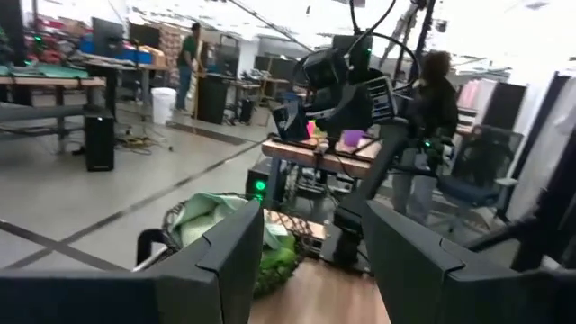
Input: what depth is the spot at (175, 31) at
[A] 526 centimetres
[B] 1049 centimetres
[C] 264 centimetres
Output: [A] 526 centimetres
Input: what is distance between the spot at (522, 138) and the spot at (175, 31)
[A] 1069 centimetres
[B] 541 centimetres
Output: [B] 541 centimetres
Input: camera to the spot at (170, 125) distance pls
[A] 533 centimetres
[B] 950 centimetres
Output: [A] 533 centimetres
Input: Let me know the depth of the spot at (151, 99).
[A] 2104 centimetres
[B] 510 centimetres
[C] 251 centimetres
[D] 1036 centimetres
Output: [B] 510 centimetres
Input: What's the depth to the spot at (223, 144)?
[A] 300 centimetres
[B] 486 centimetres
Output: [B] 486 centimetres
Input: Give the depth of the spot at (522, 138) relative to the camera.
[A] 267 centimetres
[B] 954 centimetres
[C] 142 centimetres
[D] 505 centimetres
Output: [A] 267 centimetres
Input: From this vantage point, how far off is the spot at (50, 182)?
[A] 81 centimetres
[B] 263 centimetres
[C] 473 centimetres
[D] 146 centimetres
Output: [B] 263 centimetres
